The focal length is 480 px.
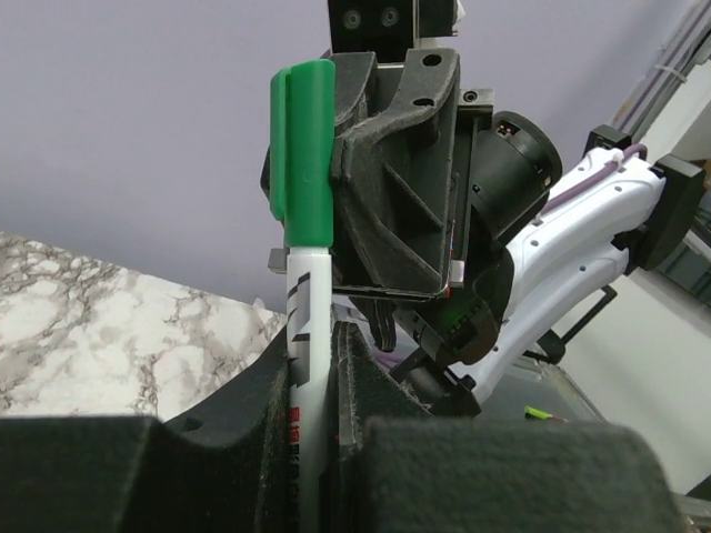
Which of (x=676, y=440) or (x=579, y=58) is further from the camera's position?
(x=676, y=440)

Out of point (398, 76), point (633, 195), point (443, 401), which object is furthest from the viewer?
point (443, 401)

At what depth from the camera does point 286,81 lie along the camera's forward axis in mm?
109

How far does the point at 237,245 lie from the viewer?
676 mm

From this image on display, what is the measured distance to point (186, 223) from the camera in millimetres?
644

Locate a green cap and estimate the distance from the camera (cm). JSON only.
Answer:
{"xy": [302, 143], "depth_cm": 10.9}

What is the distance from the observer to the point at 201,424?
7.2cm

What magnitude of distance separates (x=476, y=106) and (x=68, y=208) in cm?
57.3

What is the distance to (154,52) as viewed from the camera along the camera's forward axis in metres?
0.537

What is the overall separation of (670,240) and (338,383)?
0.449m

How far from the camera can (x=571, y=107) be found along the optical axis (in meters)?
0.681

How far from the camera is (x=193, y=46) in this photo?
54.1 cm

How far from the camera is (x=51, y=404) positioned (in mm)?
393

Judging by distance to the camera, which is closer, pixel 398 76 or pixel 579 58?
pixel 398 76

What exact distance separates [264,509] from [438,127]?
0.153 m

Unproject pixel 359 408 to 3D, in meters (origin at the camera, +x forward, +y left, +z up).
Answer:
(0.082, -0.001, -0.024)

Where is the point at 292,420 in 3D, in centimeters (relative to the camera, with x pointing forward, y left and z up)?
(10.1, 1.3, -3.3)

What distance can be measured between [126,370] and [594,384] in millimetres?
2518
